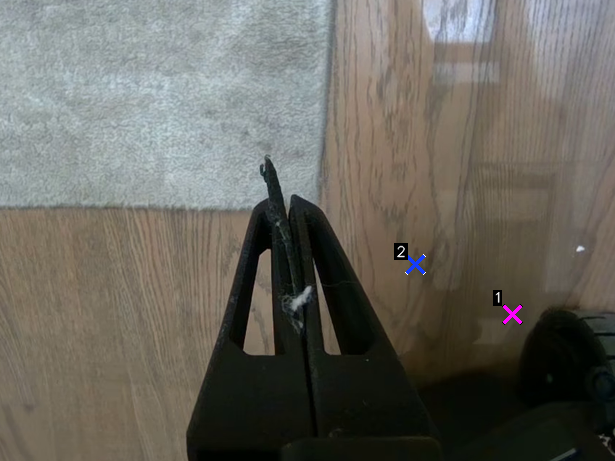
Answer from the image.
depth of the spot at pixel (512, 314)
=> about 57 centimeters
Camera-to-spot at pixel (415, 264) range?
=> about 54 centimeters
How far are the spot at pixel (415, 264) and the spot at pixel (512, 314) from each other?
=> about 14 centimeters
